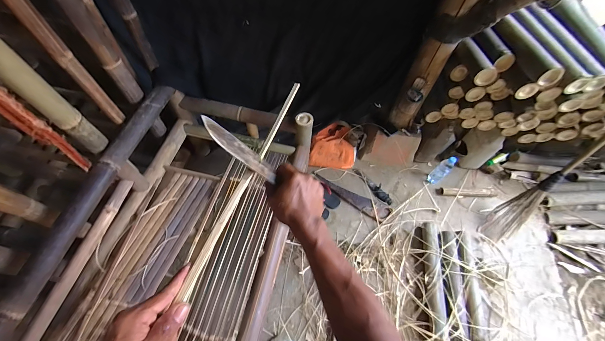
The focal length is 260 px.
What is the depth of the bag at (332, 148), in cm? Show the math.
Opposite edges: (310, 151), (356, 151)
Physical size ≈ 27.0 cm
Apparent size = 356 − 310 = 46 px
Distance from the camera = focal length × physical size / apparent size = 260 × 27.0 / 46 = 152.6 cm
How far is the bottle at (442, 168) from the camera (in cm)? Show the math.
Opposite edges: (429, 183), (456, 156)
Physical size ≈ 20.8 cm
Apparent size = √((456 − 429)² + (183 − 156)²) = 38 px
Distance from the camera = focal length × physical size / apparent size = 260 × 20.8 / 38 = 142.3 cm
